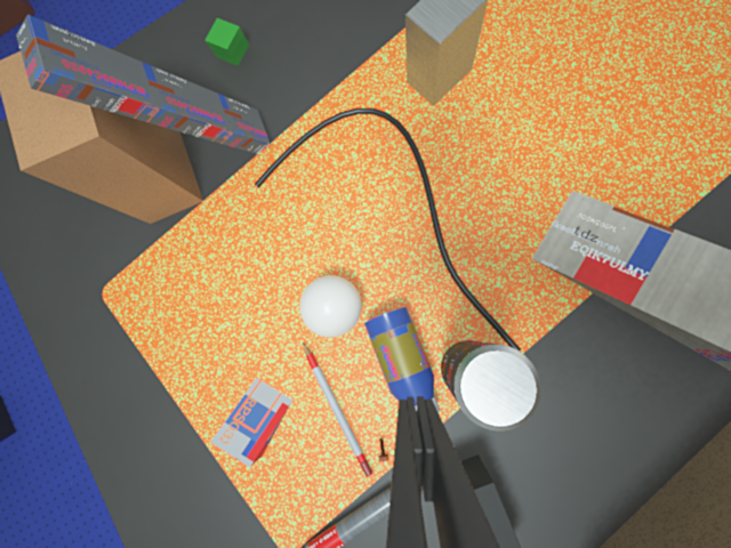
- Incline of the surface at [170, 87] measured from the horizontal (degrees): 64
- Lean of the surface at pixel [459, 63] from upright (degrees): 0
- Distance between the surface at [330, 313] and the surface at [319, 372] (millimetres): 75
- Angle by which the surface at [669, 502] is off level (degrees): 90
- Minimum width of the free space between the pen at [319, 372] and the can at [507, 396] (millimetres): 98
